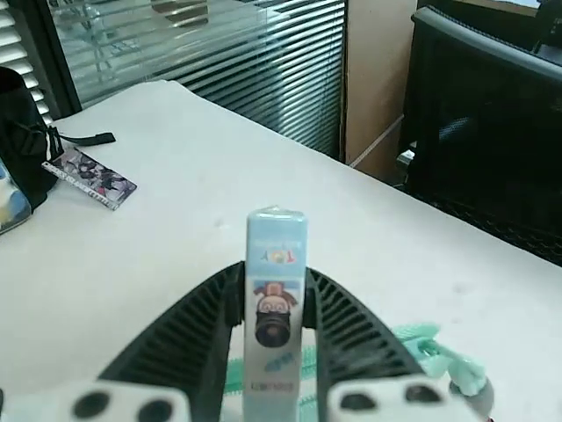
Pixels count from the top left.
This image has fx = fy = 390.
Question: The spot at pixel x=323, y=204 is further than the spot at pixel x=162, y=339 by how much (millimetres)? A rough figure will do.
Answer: 415 mm.

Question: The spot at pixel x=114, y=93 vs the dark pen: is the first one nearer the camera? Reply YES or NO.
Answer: I can't tell, because I don't see any dark pen.

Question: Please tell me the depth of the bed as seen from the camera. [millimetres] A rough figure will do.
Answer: There isn't a bed in this view.

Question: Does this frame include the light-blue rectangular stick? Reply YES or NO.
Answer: YES.

